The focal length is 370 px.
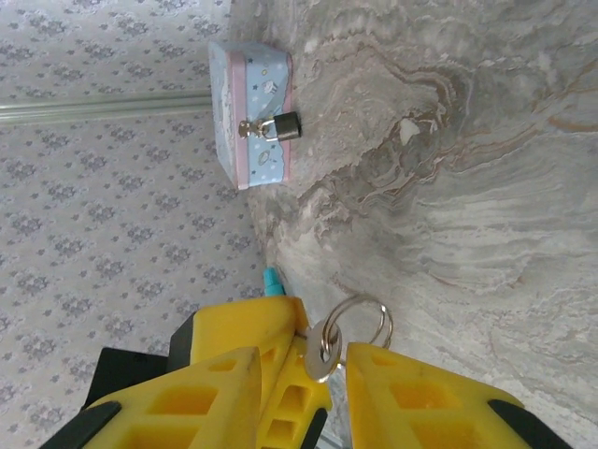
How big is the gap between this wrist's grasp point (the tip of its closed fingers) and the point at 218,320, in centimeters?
4.2

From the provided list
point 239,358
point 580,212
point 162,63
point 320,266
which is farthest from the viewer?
point 162,63

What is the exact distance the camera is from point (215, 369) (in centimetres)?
7.8

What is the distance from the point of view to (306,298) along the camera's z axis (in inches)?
21.37

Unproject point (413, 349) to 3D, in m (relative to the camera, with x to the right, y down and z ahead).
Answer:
(0.098, 0.108, 0.314)

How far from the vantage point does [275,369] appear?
4.51 inches

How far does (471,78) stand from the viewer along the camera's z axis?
20.9 centimetres

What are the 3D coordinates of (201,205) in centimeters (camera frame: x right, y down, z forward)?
(-21.7, -4.3, 80.0)

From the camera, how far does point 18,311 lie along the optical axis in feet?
2.11

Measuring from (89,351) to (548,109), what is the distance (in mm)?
752

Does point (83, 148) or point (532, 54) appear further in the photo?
point (83, 148)

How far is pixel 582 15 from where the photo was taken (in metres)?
0.15

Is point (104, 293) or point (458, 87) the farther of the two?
point (104, 293)

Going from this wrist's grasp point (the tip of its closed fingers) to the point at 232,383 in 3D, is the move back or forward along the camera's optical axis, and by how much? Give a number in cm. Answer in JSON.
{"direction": "back", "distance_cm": 2.2}

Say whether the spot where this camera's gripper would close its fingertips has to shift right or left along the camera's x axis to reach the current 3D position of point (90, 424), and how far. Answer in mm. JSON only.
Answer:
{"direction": "left", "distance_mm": 35}

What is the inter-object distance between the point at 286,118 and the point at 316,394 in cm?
36.8

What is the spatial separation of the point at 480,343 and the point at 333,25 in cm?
29.4

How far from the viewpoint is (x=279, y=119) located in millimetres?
442

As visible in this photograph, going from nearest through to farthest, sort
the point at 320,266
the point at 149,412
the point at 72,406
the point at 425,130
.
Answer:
the point at 149,412 → the point at 425,130 → the point at 320,266 → the point at 72,406

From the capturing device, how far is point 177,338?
5.70 inches

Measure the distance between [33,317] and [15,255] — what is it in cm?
12.1

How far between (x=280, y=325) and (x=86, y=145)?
81.4 cm

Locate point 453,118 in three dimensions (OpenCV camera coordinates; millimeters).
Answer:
(96, -67, 227)

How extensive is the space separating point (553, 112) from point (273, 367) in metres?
0.17

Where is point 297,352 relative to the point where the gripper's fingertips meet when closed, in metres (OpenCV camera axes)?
(-0.002, 0.005, 0.022)

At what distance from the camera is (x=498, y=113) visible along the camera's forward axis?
0.20 metres
